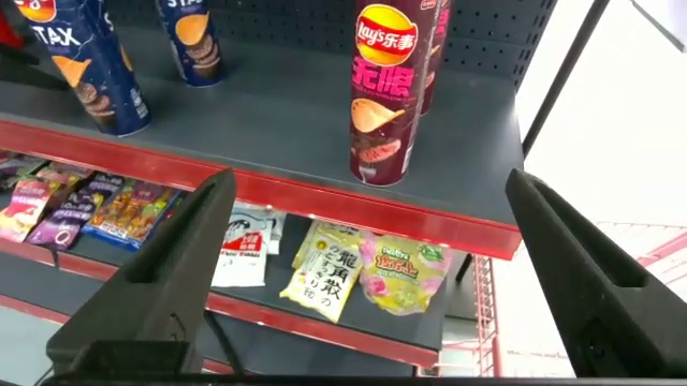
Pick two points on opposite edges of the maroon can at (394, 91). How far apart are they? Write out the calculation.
Real size ≈ 6.1 cm
Opposite edges: (352, 90), (423, 93)
Apparent size = sqrt((423 - 352)^2 + (93 - 90)^2) = 71 px
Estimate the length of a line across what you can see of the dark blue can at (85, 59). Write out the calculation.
Real size ≈ 6.7 cm
Opposite edges: (63, 74), (117, 39)
Apparent size = sqrt((117 - 63)^2 + (74 - 39)^2) = 64 px
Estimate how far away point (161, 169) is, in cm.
42.9
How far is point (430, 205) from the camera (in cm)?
36.6
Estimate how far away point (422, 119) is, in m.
0.46
